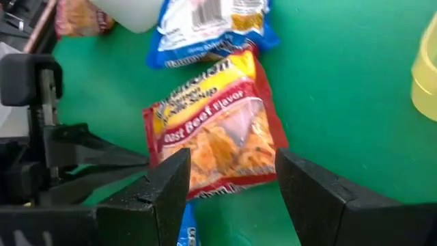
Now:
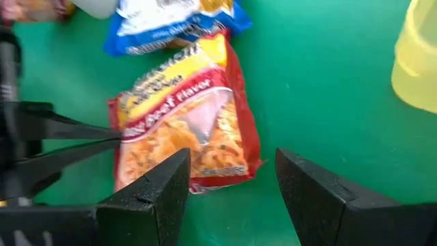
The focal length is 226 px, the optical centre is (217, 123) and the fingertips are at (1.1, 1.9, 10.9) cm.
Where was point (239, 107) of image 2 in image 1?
[269, 115]
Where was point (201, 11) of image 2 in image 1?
[233, 30]
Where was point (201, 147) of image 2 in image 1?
[238, 149]
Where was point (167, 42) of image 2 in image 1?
[201, 57]
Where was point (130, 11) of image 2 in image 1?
[169, 28]
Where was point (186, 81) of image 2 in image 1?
[221, 92]
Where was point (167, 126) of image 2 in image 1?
[206, 132]
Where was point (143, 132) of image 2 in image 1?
[183, 137]
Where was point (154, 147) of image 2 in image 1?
[194, 150]
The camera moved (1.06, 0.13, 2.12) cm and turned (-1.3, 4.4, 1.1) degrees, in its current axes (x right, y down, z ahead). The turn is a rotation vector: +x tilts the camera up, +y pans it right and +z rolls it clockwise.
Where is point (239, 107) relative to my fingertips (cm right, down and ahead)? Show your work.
Match in image 1: (269, 115)
Lens distortion: small
Corrected for the turn = (269, 115) rotated by (1.3, -4.4, -1.1) degrees = (251, 109)
Shift in x = 251 − 239 = 12 px
Pixels from centre = 251 − 217 = 34 px
Depth = (focal length × move right − pixels from centre × move ahead) ÷ shift = (226 × 1.06 − 34 × 2.12) ÷ 12 = (239.56 − 72.08) ÷ 12 = 167.48 ÷ 12 = 14.0 cm
Right of the camera = (x − centre x) × depth ÷ focal length = (239 − 217) × 14.0 ÷ 226 = 1.4 cm
Down from the camera = (y − centre y) × depth ÷ focal length = (107 − 123) × 14.0 ÷ 226 = -1.0 cm
From the fingertips = (right, down, depth) − fingertips = (1.4, -1.0, 14.0) − (1.1, 1.9, 10.9) = (0.3, -2.9, 3.1) cm
Is that point where the fingertips would close? no
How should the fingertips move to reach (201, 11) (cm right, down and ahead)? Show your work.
Match in image 1: (233, 30)
Lens distortion: small
Corrected for the turn = (233, 30) rotated by (1.3, -4.4, -1.1) degrees = (214, 24)
Shift in x = 214 − 201 = 13 px
Pixels from centre = 214 − 217 = -3 px
Depth = (focal length × move right − pixels from centre × move ahead) ÷ shift = (226 × 1.06 − (-3) × 2.12) ÷ 13 = (239.56 − (-6.36)) ÷ 13 = 245.92 ÷ 13 = 18.9 cm
Right of the camera = (x − centre x) × depth ÷ focal length = (201 − 217) × 18.9 ÷ 226 = -1.3 cm
Down from the camera = (y − centre y) × depth ÷ focal length = (11 − 123) × 18.9 ÷ 226 = -9.4 cm
From the fingertips = (right, down, depth) − fingertips = (-1.3, -9.4, 18.9) − (1.1, 1.9, 10.9) = (-2.4, -11.3, 8.0) cm
Is that point where the fingertips would close? no
